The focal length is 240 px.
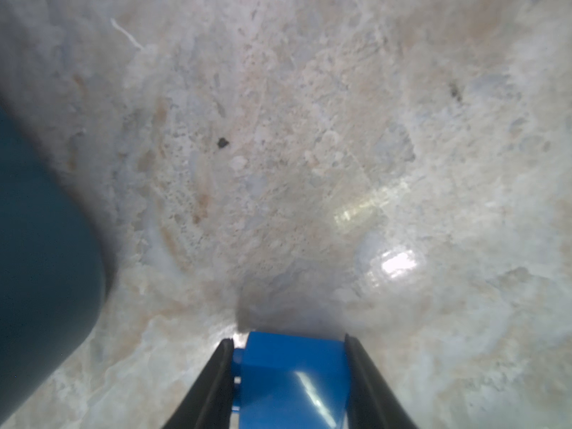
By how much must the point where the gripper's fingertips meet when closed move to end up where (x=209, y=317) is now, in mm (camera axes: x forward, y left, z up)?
(9, 33, 9)

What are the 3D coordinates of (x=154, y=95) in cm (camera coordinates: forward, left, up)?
(8.4, 4.5, 3.9)

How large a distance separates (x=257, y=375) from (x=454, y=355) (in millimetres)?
82

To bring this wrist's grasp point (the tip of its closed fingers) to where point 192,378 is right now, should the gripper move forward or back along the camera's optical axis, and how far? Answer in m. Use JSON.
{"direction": "forward", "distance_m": 0.018}

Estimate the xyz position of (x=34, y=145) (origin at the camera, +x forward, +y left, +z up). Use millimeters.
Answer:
(92, 94, 24)

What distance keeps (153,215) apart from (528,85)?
135mm

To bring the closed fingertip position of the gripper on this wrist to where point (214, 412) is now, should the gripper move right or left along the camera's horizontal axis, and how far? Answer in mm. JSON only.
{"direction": "left", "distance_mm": 20}

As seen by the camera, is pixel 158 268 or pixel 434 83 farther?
pixel 158 268

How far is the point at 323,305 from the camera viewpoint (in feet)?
0.322

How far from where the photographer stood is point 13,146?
0.257 ft

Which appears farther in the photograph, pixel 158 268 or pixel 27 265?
pixel 158 268

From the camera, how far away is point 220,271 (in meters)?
0.098

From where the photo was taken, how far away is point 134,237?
9.8 centimetres

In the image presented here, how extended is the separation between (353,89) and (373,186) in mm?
32

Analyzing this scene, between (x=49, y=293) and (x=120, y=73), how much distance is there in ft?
0.226

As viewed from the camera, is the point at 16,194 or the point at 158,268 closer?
the point at 16,194

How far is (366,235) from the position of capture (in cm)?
9.0

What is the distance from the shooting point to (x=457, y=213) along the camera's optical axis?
8.6cm

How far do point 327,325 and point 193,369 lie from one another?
0.064m

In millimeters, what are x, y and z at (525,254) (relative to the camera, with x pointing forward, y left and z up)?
(87, -88, -14)

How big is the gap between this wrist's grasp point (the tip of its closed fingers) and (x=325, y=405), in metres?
0.021

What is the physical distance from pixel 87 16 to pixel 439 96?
0.118 meters

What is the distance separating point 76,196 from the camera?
0.313 ft

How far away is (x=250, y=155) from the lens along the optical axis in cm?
8.7

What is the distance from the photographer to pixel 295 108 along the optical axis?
0.269 feet
